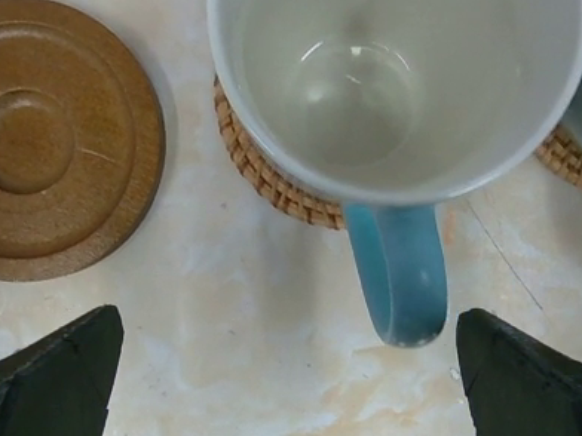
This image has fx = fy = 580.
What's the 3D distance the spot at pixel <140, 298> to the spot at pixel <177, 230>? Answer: 31 mm
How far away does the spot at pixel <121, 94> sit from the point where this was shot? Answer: 225 mm
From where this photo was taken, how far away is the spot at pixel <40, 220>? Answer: 224 mm
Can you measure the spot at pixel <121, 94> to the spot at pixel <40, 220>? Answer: 58 mm
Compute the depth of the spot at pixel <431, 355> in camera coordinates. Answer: 231 mm
